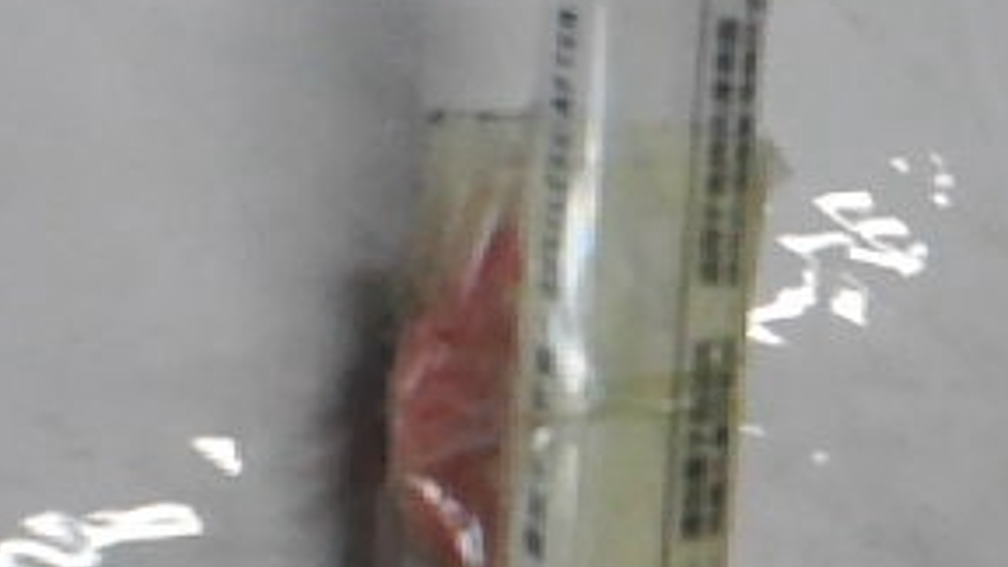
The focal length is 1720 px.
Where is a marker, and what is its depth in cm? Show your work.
Location: (642, 222)
Opposite edges: (517, 389), (741, 405)
Size in the image = √((741 − 517)² + (405 − 389)²) = 225 px
Actual size ≈ 1.4 cm
Distance from the camera = focal length × actual size / size in the image = 1720 × 1.4 / 225 = 10.7 cm
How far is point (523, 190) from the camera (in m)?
0.119
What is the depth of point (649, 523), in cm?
10.6
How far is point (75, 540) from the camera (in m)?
0.111
